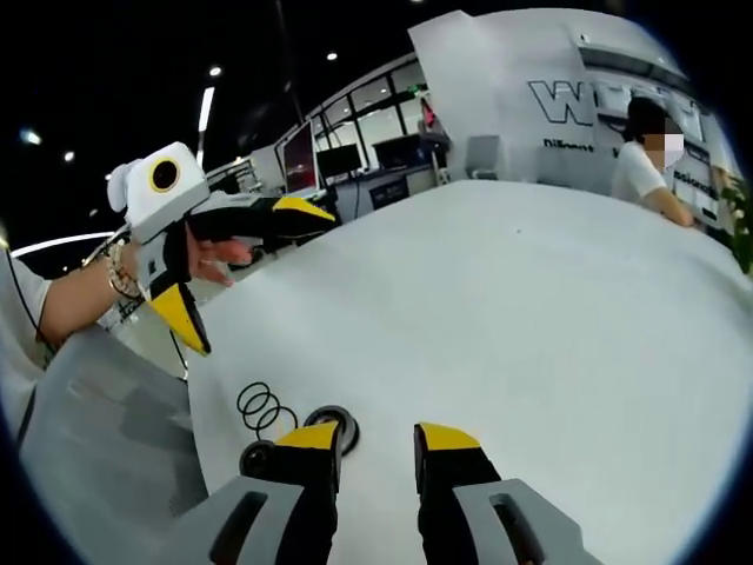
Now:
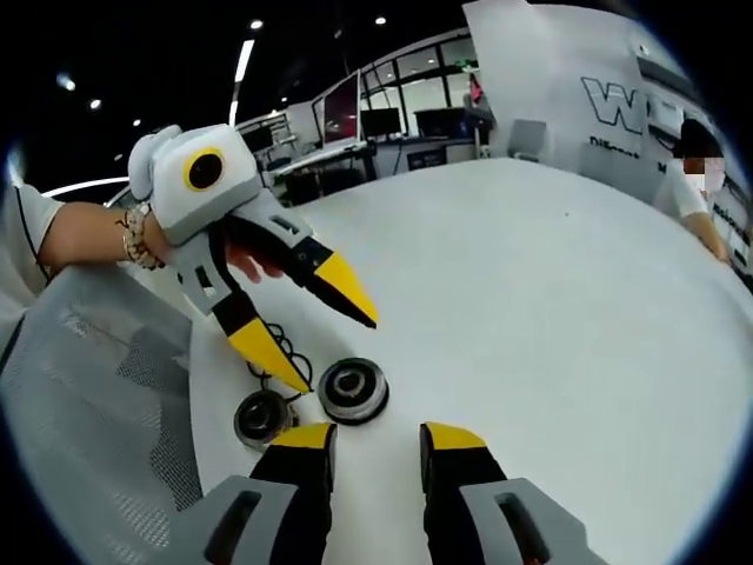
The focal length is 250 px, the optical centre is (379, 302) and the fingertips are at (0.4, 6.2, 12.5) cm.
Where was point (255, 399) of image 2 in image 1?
[254, 448]
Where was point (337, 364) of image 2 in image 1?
[316, 411]
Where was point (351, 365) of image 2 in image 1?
[328, 412]
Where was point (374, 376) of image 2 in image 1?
[345, 419]
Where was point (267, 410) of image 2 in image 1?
[264, 454]
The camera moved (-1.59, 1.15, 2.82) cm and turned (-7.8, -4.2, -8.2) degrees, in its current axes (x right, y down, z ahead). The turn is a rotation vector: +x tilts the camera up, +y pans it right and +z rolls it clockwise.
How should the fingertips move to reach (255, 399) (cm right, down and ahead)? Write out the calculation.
Same point in image 1: (254, 448)
Lens distortion: too large to triangulate
Estimated depth ≈ 13.8 cm
Right of the camera ≈ -7.9 cm
Down from the camera ≈ 6.3 cm
Offset = (right, down, depth) − fingertips = (-7.9, 6.3, 13.8) − (0.4, 6.2, 12.5) = (-8.3, 0.1, 1.3) cm
Between the fingers? no
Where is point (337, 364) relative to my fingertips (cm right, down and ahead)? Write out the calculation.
Same point in image 1: (316, 411)
Lens distortion: too large to triangulate
Estimated depth ≈ 15.2 cm
Right of the camera = (x − centre x) × depth / focal length = (337 − 379) × 15.2 / 250 = -2.6 cm
Down from the camera = (y − centre y) × depth / focal length = (364 − 302) × 15.2 / 250 = 3.8 cm
Offset = (right, down, depth) − fingertips = (-2.6, 3.8, 15.2) − (0.4, 6.2, 12.5) = (-3.0, -2.4, 2.7) cm
Between the fingers? no
